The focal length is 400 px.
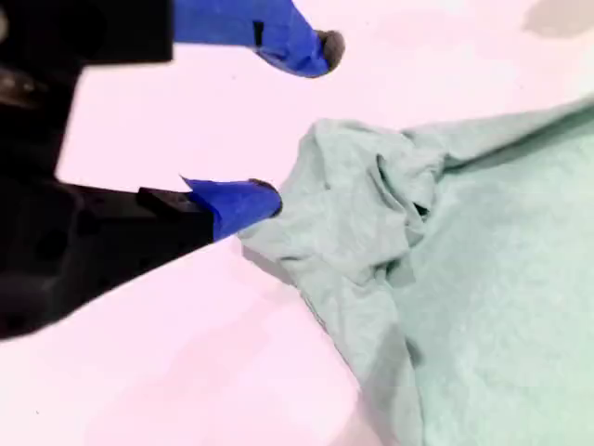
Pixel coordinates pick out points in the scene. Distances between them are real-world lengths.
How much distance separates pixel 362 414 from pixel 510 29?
231mm

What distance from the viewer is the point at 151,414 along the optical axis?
10.88 inches

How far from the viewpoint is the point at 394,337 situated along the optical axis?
0.624 ft

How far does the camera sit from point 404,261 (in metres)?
0.205

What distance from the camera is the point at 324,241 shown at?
234 millimetres

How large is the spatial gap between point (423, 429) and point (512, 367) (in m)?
0.046

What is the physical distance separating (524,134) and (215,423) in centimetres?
23.9

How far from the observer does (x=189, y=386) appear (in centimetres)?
26.5

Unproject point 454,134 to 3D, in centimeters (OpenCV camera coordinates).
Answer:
(7.2, -4.7, 21.2)

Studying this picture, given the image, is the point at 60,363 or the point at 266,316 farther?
the point at 60,363

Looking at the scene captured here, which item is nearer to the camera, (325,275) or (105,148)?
(325,275)

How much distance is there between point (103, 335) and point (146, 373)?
0.089 meters

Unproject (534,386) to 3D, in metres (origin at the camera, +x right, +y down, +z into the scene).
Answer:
(0.080, 0.069, 0.151)

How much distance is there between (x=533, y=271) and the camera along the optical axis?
0.166m

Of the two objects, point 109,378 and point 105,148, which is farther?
point 105,148

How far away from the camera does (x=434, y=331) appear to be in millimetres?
182

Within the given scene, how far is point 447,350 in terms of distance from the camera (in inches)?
6.86

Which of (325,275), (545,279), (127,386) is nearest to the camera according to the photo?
(545,279)

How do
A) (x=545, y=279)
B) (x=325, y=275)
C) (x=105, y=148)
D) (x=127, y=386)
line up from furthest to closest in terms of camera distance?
(x=105, y=148) → (x=127, y=386) → (x=325, y=275) → (x=545, y=279)

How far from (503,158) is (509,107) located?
0.106 ft

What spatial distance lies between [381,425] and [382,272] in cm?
7.5

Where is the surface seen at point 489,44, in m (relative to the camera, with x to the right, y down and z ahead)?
(0.096, -0.105, 0.228)

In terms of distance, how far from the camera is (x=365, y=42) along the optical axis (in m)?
0.298
